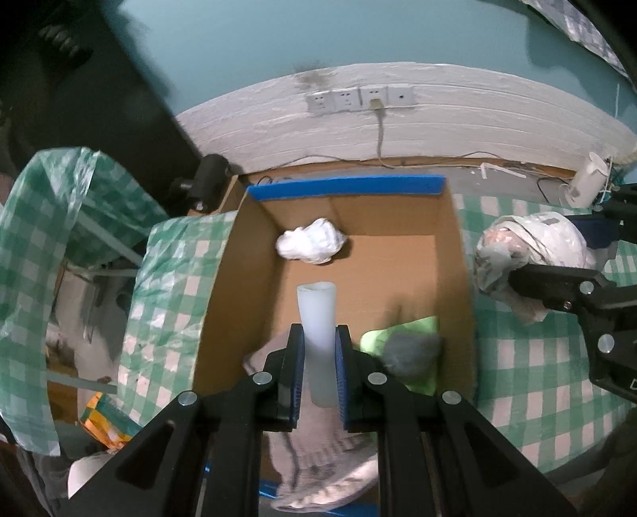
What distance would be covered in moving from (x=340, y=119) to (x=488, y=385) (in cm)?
81.8

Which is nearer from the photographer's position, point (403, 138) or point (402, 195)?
point (402, 195)

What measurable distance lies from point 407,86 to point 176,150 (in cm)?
82.9

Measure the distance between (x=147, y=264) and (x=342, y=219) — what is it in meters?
0.385

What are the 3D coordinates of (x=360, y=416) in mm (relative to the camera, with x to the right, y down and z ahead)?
(14, 51, 67)

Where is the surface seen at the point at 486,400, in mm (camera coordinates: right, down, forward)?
(186, 154, 191)

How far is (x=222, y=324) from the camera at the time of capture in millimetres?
235

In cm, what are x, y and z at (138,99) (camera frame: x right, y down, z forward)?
(-59.1, -53.6, 51.8)

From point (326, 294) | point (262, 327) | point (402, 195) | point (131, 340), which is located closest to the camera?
point (326, 294)

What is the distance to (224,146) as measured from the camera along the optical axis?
86.0 centimetres

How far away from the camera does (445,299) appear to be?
0.747 ft

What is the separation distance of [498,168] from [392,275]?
2.850 ft

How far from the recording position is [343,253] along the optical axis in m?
0.331

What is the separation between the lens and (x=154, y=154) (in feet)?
2.129

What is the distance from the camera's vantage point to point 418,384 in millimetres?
213

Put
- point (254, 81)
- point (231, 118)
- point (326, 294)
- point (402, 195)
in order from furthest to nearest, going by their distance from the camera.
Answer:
point (231, 118), point (254, 81), point (402, 195), point (326, 294)

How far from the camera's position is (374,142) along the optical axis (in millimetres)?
803

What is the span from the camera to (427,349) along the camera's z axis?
202 millimetres

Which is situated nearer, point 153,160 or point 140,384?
point 140,384

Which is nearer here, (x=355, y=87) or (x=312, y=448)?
(x=312, y=448)

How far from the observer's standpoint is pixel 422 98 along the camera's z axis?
0.606 m

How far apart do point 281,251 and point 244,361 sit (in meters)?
0.151

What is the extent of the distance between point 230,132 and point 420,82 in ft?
2.243
